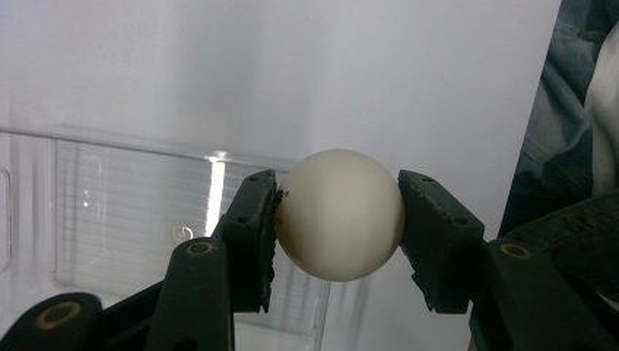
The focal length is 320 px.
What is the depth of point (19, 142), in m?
0.283
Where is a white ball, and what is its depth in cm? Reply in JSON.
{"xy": [340, 208], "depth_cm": 7.5}
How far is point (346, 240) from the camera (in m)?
0.074
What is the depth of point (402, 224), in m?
0.084
